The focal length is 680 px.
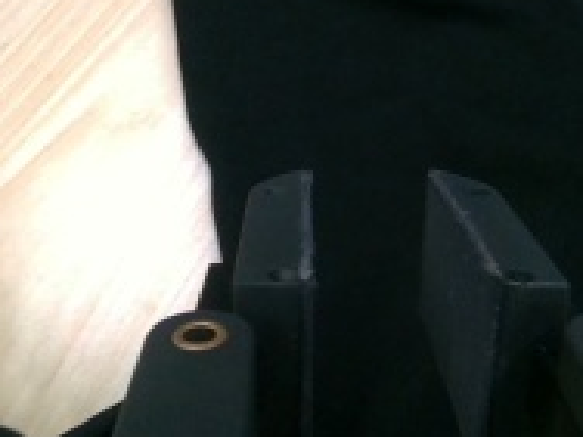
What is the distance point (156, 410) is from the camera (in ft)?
0.203

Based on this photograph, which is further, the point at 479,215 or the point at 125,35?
the point at 125,35

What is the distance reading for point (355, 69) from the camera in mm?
180

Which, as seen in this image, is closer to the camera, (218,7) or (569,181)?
(569,181)

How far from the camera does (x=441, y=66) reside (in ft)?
0.579

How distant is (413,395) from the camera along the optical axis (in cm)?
13.8

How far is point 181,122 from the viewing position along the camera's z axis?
0.182 meters

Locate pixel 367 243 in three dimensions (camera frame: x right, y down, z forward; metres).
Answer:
(0.018, 0.006, 0.161)

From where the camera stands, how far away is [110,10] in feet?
0.654

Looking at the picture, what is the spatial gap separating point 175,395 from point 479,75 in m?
0.136

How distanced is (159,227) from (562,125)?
0.105 metres

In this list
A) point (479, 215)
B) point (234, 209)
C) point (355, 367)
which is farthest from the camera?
point (234, 209)

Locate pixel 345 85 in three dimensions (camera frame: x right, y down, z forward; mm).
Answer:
(15, -36, 178)

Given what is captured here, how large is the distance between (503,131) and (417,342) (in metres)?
0.060

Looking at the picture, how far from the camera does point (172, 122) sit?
182mm

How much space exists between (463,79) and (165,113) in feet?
0.264

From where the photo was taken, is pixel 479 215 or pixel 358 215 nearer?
pixel 479 215

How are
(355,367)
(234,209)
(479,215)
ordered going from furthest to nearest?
1. (234,209)
2. (355,367)
3. (479,215)

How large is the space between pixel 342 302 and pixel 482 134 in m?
0.056

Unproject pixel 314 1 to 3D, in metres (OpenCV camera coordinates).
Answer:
(0.007, -0.062, 0.187)

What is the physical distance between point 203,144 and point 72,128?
0.039 metres

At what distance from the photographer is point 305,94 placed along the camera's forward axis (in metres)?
0.178

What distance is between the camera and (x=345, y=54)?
0.181 meters
